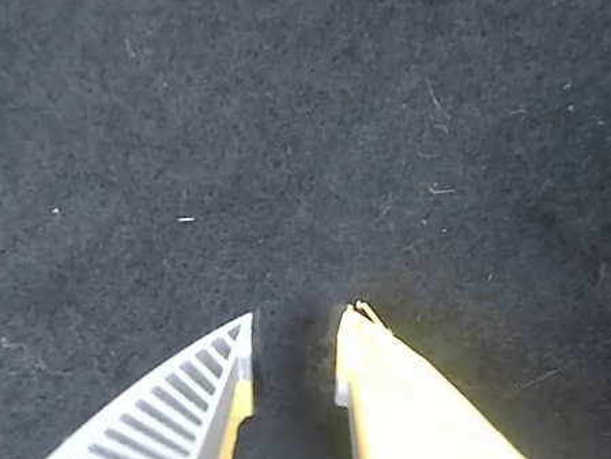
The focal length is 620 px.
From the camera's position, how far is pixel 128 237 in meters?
0.131

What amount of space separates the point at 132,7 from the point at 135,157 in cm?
3.1

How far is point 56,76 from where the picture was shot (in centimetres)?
12.8

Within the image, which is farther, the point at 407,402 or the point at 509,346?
the point at 509,346

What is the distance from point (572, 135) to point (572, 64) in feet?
0.050

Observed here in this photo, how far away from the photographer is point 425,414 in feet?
0.323

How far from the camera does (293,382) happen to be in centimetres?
13.7

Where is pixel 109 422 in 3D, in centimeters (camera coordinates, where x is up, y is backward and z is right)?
(-2.9, -9.3, -3.0)

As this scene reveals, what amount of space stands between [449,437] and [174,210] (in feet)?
0.236

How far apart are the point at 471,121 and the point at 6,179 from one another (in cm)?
10.0

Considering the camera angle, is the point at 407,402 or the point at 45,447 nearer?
the point at 407,402

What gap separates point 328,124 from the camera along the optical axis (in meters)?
0.133

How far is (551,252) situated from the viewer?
0.140 meters

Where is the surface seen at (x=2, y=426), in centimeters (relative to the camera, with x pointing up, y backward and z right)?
(-4.3, -13.3, -6.6)

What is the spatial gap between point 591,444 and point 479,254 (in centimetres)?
5.2

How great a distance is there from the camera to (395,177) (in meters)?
0.135

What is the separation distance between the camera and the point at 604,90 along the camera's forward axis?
0.451 feet

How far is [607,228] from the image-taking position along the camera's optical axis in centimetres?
14.0

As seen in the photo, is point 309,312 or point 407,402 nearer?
point 407,402

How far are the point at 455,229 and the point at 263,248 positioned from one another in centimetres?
4.3

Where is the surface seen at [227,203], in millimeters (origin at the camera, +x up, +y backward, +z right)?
(6, -132, -17)
